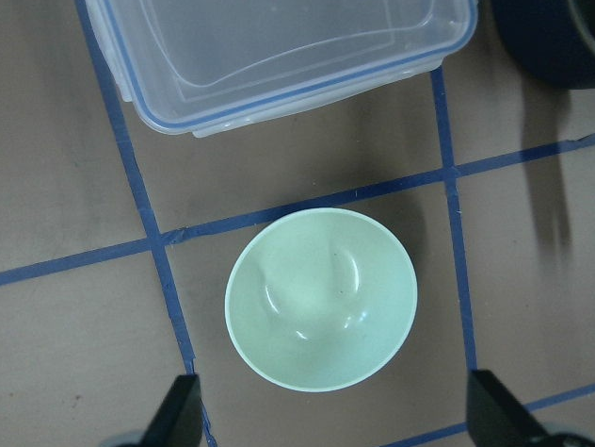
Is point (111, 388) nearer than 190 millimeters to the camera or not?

No.

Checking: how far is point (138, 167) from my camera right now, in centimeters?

Roughly 32.1 centimeters.

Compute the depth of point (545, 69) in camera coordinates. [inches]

Roughly 12.7 inches.

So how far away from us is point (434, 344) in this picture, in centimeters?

Roughly 38.7 centimeters.

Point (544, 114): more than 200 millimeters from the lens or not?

Yes.

